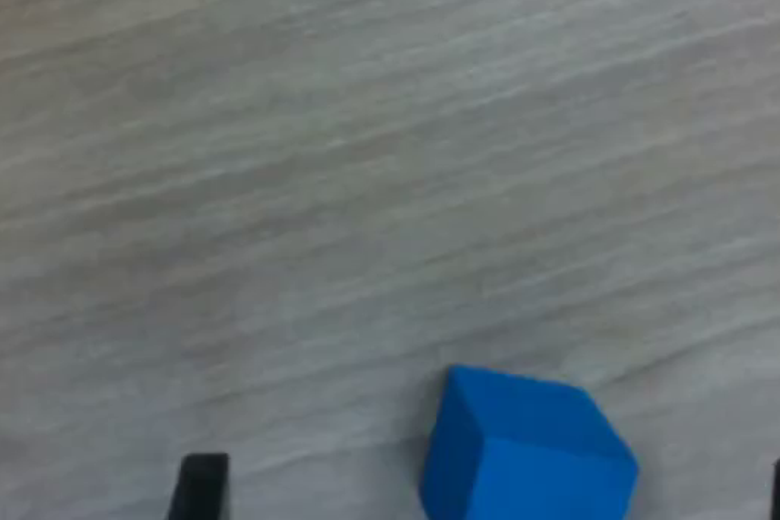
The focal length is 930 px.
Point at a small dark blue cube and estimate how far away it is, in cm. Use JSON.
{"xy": [523, 447], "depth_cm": 14.3}
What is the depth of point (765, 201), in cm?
16.4
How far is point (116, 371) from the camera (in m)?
0.163
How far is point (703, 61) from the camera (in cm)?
15.7
